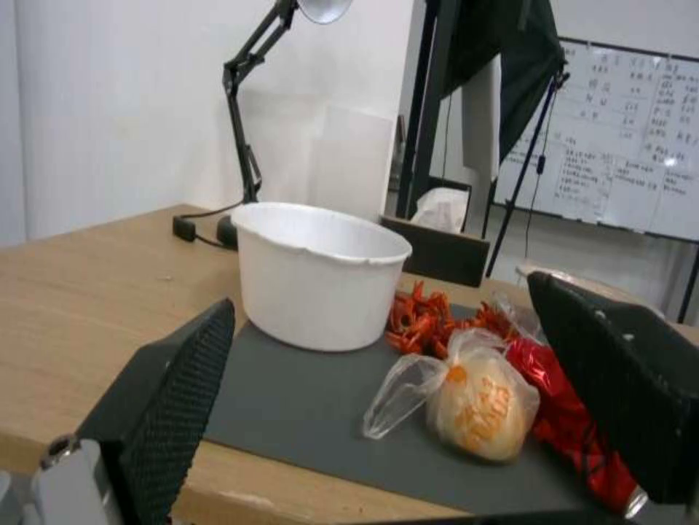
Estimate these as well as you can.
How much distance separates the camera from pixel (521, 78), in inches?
The camera is 49.2 in from pixel (521, 78).

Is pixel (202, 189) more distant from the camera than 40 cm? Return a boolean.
true

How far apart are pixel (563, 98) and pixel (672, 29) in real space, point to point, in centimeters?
About 76.2 cm, straight-line.

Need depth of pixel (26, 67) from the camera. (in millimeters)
Depth: 828 mm.

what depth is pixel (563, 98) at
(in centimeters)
Looks like 233.9 cm.

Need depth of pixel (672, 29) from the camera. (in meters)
Somewhere near 2.293 m.

